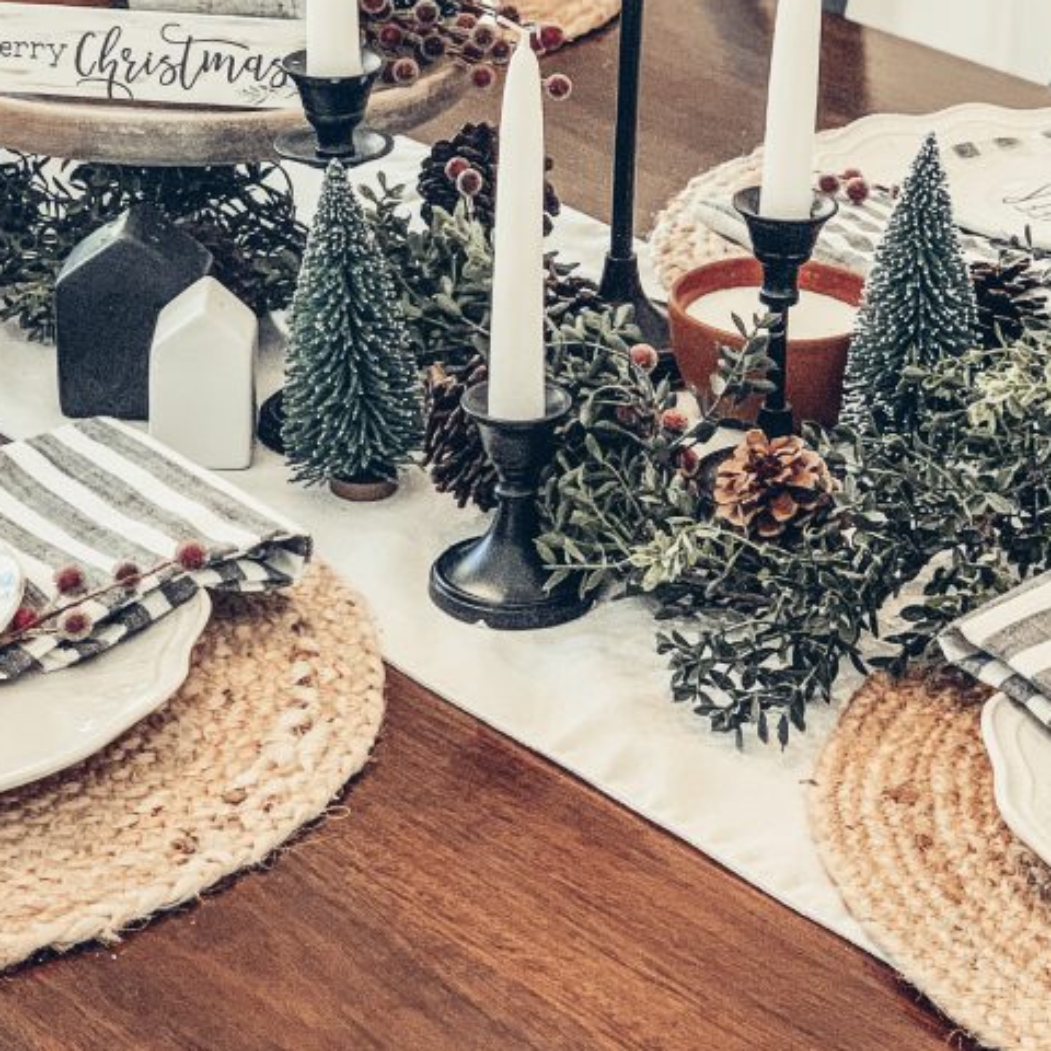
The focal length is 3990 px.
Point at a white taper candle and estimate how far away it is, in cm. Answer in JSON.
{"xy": [517, 248], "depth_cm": 153.9}
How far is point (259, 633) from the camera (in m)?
1.585
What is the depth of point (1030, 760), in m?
1.485
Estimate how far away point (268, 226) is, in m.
1.850
